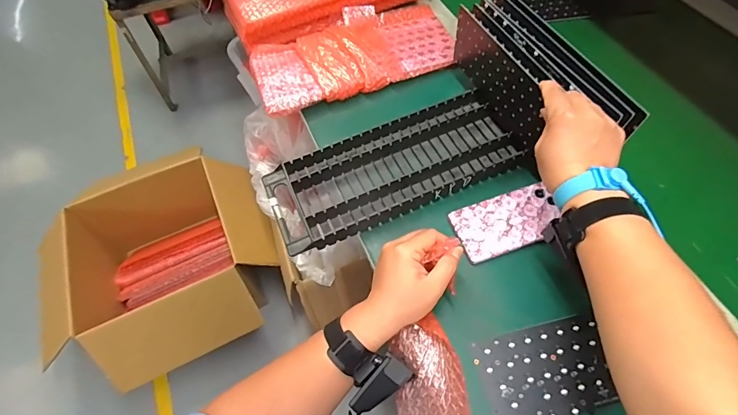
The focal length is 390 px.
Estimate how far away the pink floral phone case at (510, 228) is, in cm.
51.5
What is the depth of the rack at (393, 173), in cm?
56.3
